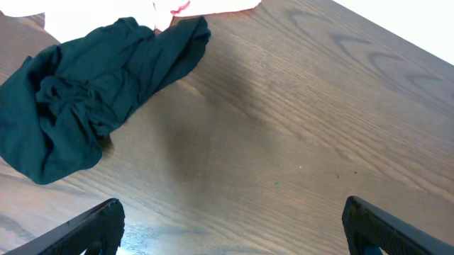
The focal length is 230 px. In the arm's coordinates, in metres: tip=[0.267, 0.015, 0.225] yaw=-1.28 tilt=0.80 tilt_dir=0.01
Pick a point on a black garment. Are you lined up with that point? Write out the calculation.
Black garment: pixel (78, 88)
Spot straight below the gripper: (178, 202)
Offset right in the image: about -0.130 m
Offset up in the image: about 0.128 m
Image right, in the arm's axes = (cos(yaw), sin(yaw)) = (cos(-1.28), sin(-1.28)) = (0.287, -0.958)
Image up, in the arm's axes = (-sin(yaw), cos(yaw)) = (0.958, 0.287)
Move = offset right * image right + offset up * image up = -0.130 * (0.287, -0.958) + 0.128 * (0.958, 0.287) = (0.085, 0.161) m
Target = tip + move = (0.267, 0.015) + (0.085, 0.161) = (0.352, 0.176) m
Distance to move = sqrt(0.085^2 + 0.161^2) = 0.182 m
Lined up (within 0.02 m)? 0.182 >= 0.02, so no
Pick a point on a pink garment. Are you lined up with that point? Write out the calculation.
Pink garment: pixel (74, 17)
Spot straight below the gripper: (178, 202)
Offset right in the image: about -0.170 m
Offset up in the image: about 0.255 m
Image right, in the arm's axes = (cos(yaw), sin(yaw)) = (cos(-1.28), sin(-1.28)) = (0.287, -0.958)
Image up, in the arm's axes = (-sin(yaw), cos(yaw)) = (0.958, 0.287)
Move = offset right * image right + offset up * image up = -0.170 * (0.287, -0.958) + 0.255 * (0.958, 0.287) = (0.196, 0.236) m
Target = tip + move = (0.267, 0.015) + (0.196, 0.236) = (0.463, 0.251) m
Distance to move = sqrt(0.196^2 + 0.236^2) = 0.307 m
Lined up (within 0.02 m)? 0.307 >= 0.02, so no
